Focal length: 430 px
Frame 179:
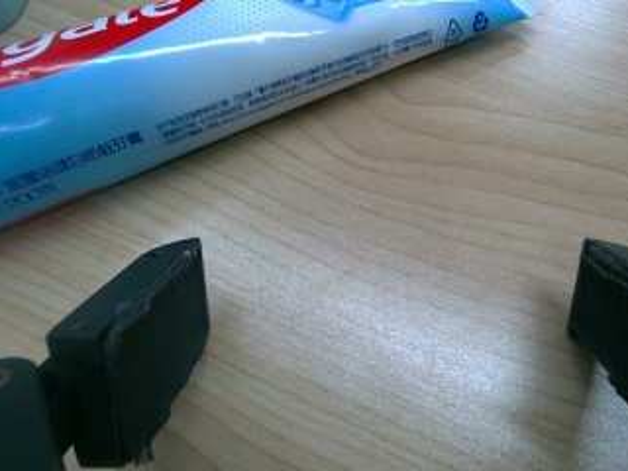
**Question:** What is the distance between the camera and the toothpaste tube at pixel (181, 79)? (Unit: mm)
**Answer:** 108

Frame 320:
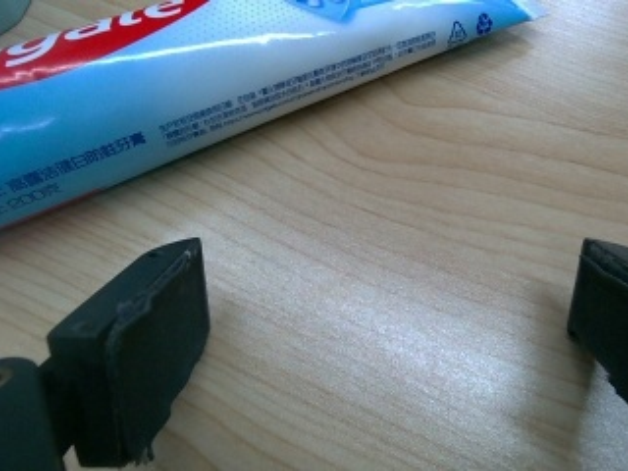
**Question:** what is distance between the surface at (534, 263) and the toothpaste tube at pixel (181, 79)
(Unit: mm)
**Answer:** 100

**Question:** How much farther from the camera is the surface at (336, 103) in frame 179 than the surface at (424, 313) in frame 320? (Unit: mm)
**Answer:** 33

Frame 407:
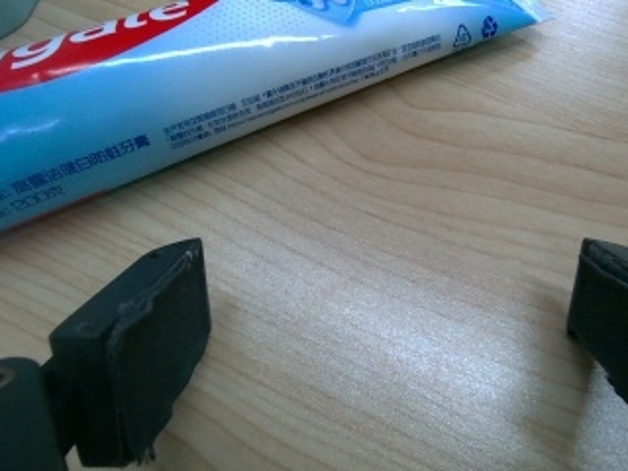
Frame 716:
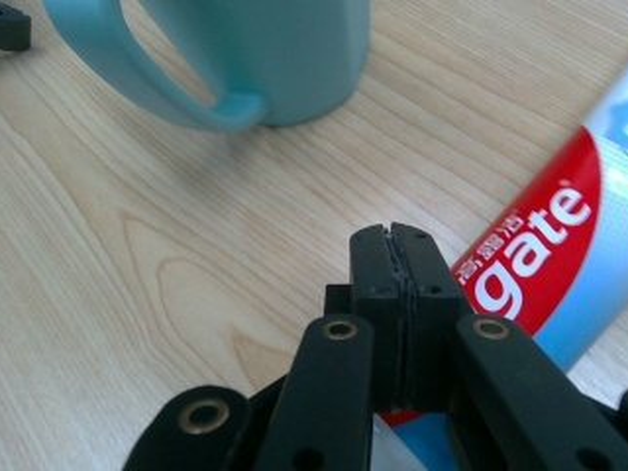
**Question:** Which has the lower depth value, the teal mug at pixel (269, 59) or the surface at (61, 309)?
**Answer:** teal mug at pixel (269, 59)

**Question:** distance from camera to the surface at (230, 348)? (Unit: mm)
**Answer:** 144

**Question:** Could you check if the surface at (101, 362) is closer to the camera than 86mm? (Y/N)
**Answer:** N

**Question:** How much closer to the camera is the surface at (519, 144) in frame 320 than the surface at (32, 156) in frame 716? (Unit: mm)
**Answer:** 80

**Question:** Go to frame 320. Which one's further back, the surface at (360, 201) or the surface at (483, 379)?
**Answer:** surface at (360, 201)

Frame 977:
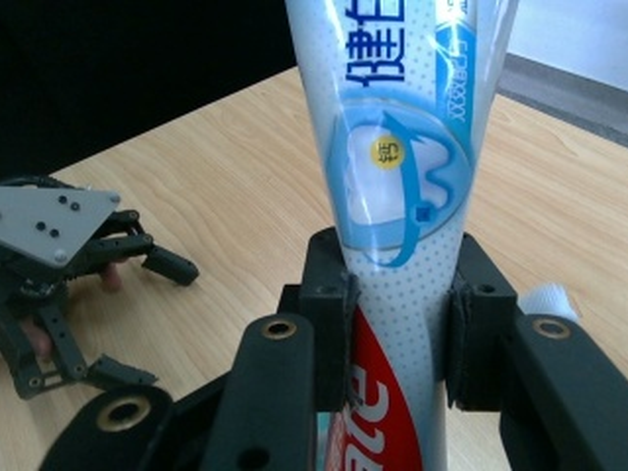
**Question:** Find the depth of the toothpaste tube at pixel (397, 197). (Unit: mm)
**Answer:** 73

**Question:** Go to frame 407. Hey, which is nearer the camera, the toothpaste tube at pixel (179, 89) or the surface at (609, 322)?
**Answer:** surface at (609, 322)

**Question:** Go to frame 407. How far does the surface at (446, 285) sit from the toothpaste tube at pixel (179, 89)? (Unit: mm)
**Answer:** 82

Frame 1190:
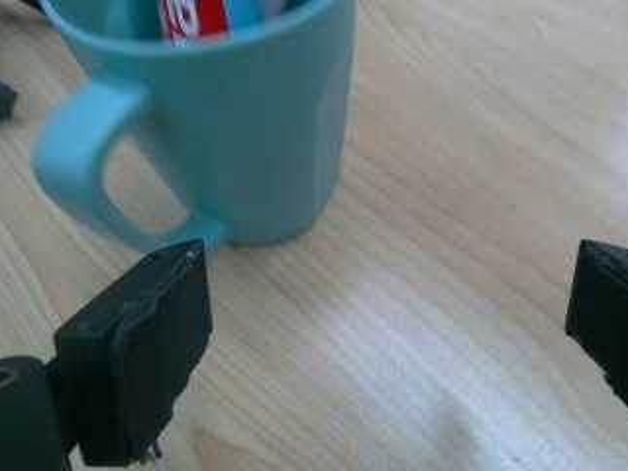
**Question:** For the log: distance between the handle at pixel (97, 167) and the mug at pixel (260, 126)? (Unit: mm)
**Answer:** 45

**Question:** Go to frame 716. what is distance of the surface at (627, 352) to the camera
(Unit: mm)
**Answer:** 116

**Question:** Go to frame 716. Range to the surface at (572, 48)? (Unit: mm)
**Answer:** 161

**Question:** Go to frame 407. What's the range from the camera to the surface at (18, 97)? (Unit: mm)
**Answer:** 98

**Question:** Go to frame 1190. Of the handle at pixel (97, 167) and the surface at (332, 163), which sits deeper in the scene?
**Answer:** surface at (332, 163)

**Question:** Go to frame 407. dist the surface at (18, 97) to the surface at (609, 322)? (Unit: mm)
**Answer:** 128

